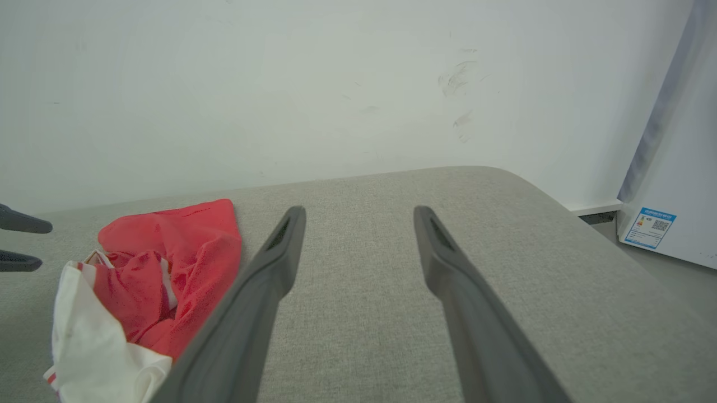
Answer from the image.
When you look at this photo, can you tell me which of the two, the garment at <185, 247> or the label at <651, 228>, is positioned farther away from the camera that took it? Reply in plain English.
The label is farther.
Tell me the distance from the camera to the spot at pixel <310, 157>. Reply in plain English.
The camera is 0.628 m from the spot at pixel <310, 157>.
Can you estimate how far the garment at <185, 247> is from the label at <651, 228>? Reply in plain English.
roughly 0.985 m
